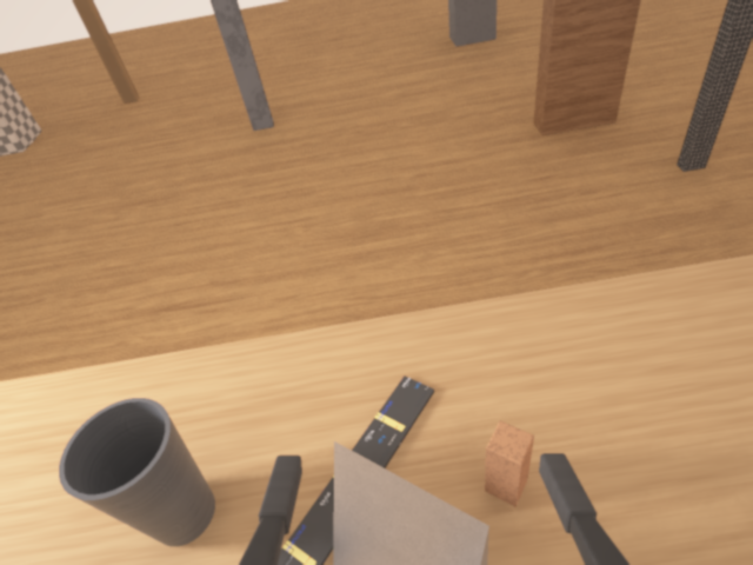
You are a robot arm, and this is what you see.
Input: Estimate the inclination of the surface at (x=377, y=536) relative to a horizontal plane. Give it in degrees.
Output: 71
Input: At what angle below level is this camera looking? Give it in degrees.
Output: 43
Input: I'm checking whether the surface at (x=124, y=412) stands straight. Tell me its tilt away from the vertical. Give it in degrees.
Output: 6
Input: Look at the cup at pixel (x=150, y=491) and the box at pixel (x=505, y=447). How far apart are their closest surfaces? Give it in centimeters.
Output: 19
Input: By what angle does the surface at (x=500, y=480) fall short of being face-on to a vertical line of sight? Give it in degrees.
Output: 90
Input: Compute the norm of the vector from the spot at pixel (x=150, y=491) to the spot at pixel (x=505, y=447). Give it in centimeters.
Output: 21
